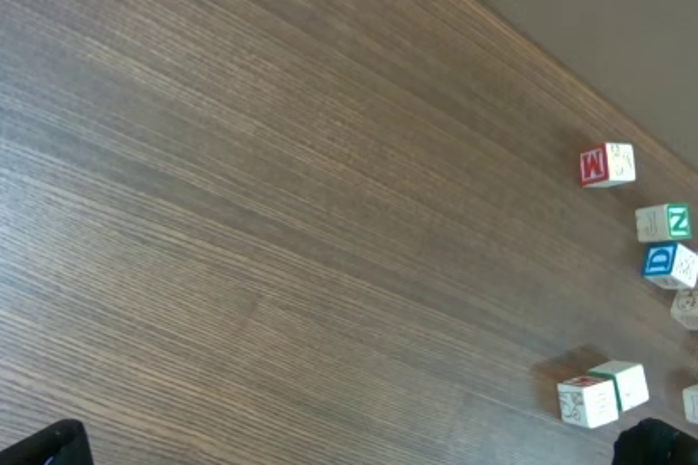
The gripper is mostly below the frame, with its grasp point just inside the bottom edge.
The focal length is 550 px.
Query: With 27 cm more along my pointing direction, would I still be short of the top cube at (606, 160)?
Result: Yes
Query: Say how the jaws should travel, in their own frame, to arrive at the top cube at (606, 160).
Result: 19.2 cm to the right, 5.4 cm down, 35.3 cm forward
